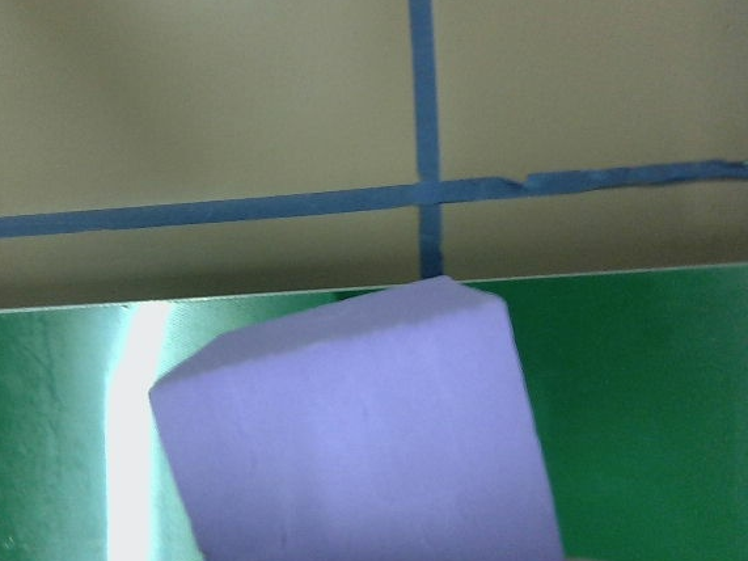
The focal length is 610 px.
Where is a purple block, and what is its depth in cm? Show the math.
Pixel: (350, 441)
Endpoints: (193, 521), (536, 438)
Span in the image = √((536 - 193)² + (521 - 438)²) = 353 px
Real span ≈ 6.7 cm
Distance from the camera = focal length × real span / span in the image = 610 × 6.7 / 353 = 11.6 cm
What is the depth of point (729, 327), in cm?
18.6
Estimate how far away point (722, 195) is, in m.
0.251
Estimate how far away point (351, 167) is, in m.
0.271
